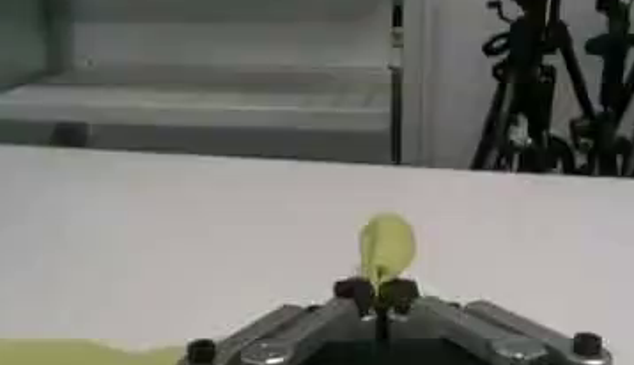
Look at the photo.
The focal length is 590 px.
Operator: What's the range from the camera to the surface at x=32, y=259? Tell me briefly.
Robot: Relative to the camera, the surface at x=32, y=259 sits at a depth of 17.6 in.
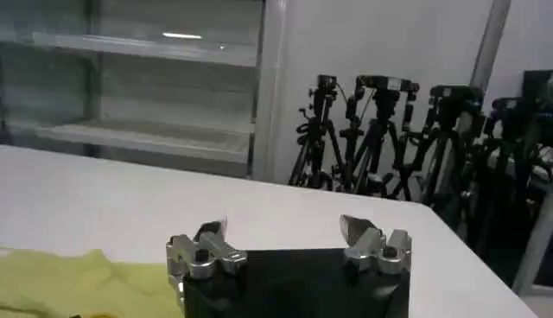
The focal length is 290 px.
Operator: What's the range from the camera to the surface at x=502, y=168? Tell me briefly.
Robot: Relative to the camera, the surface at x=502, y=168 sits at a depth of 44.0 in.
